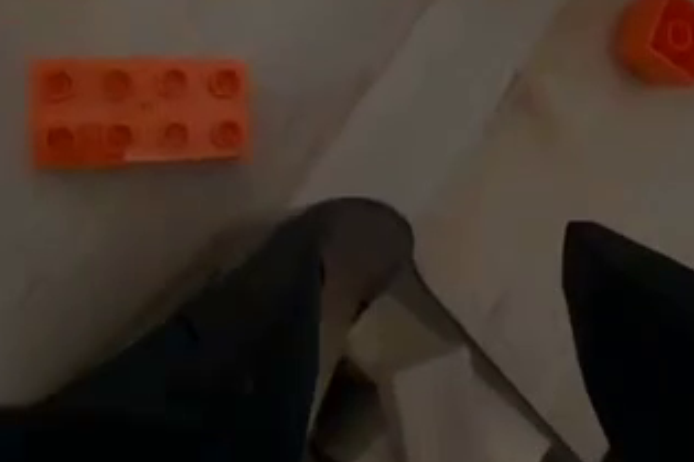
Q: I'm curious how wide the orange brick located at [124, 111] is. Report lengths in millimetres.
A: 31mm.
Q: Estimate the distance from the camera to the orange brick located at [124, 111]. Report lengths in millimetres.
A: 214mm.
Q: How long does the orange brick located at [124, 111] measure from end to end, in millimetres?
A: 63mm.
